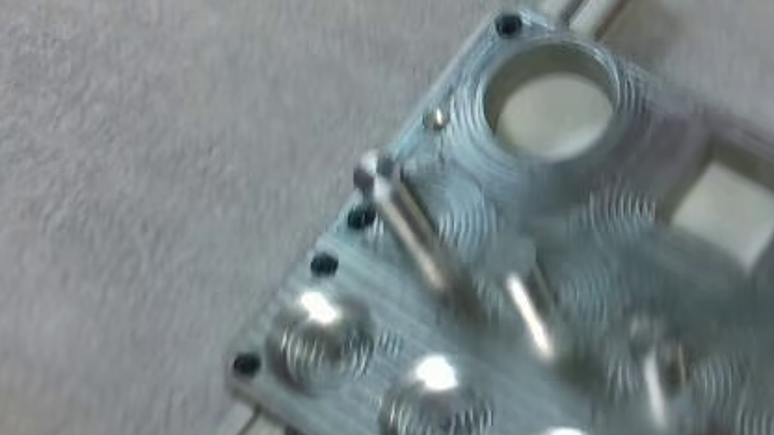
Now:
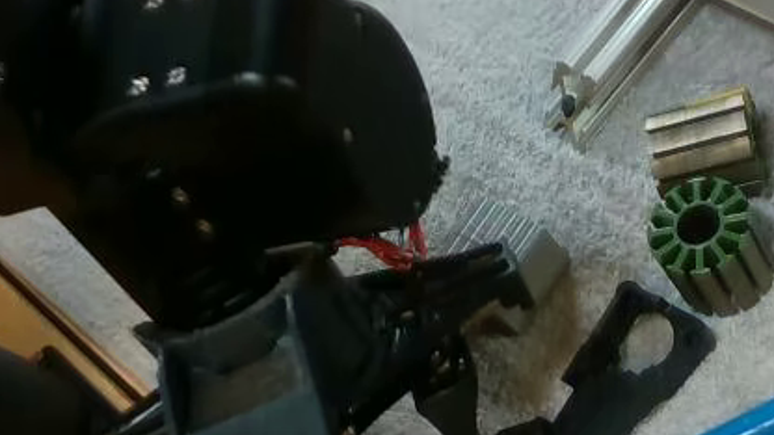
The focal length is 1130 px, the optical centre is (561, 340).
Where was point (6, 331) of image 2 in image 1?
out of view
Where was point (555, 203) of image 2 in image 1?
out of view
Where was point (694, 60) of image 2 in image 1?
out of view
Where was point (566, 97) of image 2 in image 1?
out of view
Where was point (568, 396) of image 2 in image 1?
out of view
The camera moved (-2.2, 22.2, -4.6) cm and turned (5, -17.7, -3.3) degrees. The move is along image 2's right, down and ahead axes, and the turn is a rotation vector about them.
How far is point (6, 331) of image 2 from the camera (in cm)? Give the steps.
Match in image 1: out of view, so can't triangulate
Depth ≈ 60.3 cm
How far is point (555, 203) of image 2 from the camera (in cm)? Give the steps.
Match in image 1: out of view, so can't triangulate
Depth ≈ 48.9 cm
